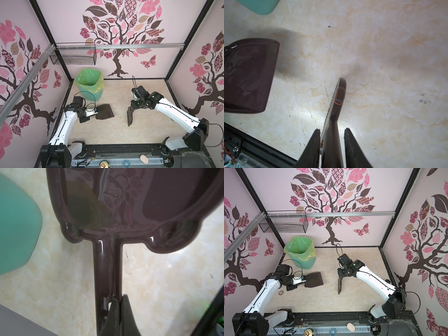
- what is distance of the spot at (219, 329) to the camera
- 15.1 centimetres
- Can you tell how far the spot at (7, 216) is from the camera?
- 16.5 centimetres
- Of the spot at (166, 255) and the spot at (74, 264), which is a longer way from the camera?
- the spot at (74, 264)
